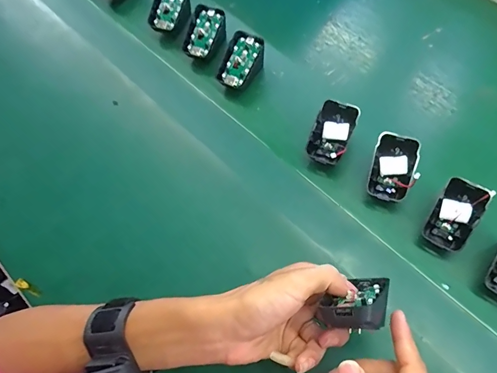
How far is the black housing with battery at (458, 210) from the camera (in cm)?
37.1
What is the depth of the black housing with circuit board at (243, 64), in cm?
47.1
